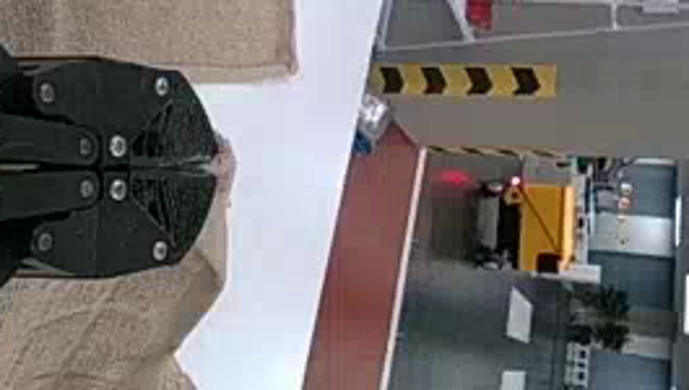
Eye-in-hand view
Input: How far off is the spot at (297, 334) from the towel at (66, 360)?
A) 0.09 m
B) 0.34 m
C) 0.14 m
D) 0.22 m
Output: D) 0.22 m
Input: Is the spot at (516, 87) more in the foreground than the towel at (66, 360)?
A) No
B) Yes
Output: A) No
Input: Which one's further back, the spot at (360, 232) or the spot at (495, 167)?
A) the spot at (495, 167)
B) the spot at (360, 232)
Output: A) the spot at (495, 167)
